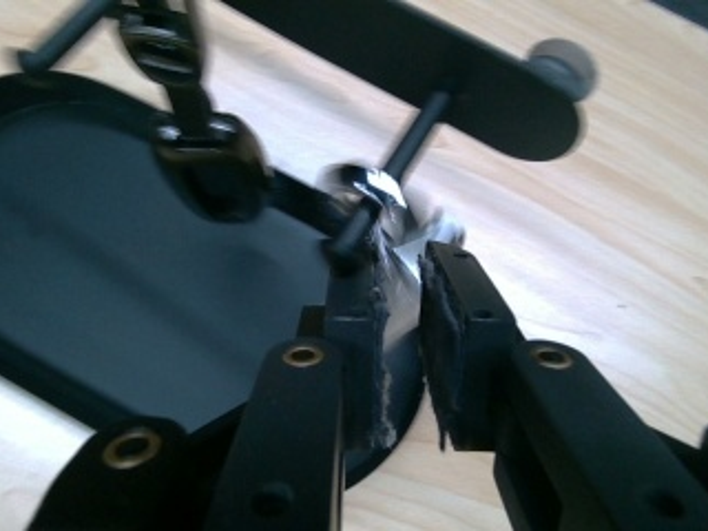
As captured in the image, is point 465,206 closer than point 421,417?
No

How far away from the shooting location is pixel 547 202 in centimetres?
29.5

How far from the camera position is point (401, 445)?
257mm

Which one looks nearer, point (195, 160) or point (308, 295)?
point (195, 160)

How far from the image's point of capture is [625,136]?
1.013 feet

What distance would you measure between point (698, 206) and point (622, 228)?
5.5 cm

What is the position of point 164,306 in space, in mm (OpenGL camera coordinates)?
(-104, -23, -265)

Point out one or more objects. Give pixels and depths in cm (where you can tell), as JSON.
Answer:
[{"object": "peg", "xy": [419, 133]}, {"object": "fob", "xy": [213, 160], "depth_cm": 16.0}]

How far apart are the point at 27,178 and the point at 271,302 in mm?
158

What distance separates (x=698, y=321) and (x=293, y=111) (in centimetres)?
27.6

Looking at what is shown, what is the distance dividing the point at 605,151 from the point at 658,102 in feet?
0.184

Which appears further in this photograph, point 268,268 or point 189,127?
point 268,268

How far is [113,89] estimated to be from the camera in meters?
0.274

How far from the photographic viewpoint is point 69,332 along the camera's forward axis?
25.9cm

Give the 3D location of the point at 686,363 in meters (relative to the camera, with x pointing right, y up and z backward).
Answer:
(0.195, -0.058, -0.277)

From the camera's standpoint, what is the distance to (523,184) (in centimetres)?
29.6

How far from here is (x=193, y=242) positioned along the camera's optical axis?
27.3cm

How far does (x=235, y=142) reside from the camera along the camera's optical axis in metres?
0.157
